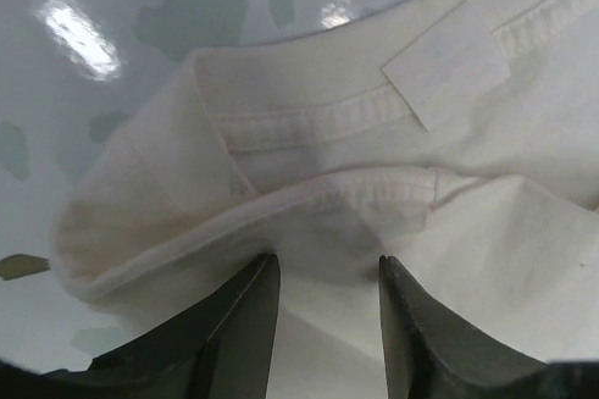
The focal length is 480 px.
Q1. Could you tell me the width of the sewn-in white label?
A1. 3.0 cm.

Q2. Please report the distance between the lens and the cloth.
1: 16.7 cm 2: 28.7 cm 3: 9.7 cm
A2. 1

